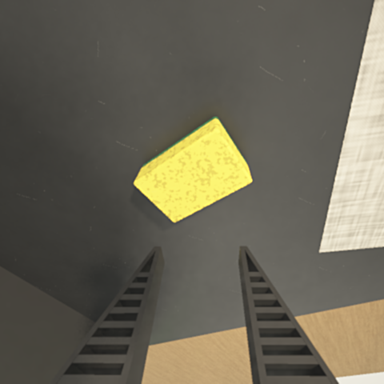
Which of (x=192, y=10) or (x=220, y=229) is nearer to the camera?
(x=192, y=10)

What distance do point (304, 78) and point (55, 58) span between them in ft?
0.689

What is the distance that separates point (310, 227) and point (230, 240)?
10.9 cm

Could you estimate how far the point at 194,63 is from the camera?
0.592ft

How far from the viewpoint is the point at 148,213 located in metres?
0.282

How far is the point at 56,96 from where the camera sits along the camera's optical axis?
0.675ft

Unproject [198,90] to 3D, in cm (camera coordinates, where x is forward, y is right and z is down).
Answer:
(19.2, 0.7, -9.0)

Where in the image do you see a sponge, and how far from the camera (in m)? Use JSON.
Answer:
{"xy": [194, 171], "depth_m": 0.198}

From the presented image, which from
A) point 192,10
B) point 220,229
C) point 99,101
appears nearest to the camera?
point 192,10

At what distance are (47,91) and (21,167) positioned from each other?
10.0cm

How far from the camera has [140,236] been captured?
30.8cm

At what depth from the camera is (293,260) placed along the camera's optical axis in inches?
12.55

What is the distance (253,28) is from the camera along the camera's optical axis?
16.3 centimetres

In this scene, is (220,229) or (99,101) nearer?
(99,101)

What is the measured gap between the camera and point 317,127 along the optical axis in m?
0.202

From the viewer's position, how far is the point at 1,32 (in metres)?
0.181

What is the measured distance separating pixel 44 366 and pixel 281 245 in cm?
42.9

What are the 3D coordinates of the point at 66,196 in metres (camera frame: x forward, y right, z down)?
(0.274, -0.151, 0.006)
